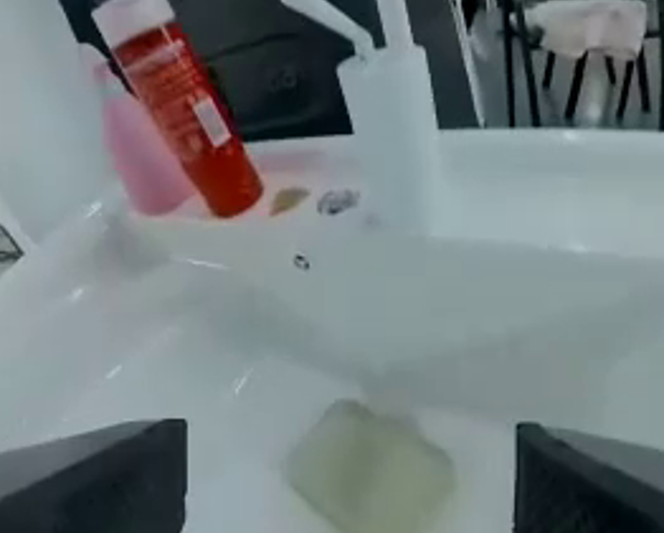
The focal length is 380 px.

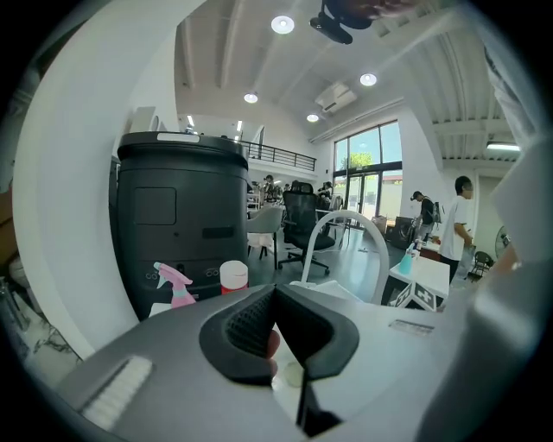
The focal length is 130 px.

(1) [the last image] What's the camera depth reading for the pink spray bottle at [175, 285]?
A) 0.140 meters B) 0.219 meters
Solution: B
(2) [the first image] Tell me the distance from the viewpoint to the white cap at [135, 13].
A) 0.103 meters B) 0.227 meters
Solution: B
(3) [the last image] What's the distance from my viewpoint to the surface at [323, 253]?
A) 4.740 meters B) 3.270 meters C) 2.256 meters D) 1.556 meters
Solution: C
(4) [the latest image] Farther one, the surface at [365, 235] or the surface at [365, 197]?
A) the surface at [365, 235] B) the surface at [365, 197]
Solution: B
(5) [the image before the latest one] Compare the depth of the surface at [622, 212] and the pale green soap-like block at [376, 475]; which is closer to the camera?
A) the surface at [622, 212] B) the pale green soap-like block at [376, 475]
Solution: A
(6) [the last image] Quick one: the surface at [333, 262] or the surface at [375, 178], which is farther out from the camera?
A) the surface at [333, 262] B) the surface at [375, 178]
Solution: B
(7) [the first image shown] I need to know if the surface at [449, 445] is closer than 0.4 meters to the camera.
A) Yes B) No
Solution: A
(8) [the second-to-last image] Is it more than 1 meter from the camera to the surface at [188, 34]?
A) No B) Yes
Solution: A
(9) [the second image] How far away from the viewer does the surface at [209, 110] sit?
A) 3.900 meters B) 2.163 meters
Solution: A
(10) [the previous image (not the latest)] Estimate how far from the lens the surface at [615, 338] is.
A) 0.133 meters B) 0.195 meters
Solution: B
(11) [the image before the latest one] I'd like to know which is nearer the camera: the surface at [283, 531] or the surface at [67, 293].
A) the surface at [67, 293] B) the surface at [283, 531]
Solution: B
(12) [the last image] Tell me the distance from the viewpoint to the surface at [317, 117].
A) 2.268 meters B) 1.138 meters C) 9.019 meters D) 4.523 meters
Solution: D
